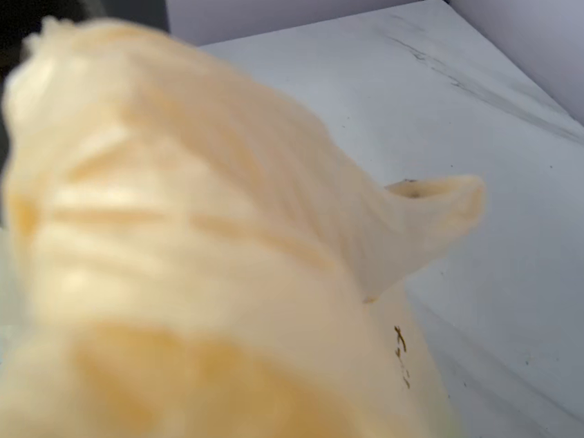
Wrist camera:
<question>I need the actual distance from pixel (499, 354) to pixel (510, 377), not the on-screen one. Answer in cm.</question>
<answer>1.4 cm or so.</answer>
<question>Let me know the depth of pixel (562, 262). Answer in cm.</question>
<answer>It's 35.5 cm away.</answer>
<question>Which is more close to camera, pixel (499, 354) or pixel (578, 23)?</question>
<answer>The nearer one is pixel (499, 354).</answer>
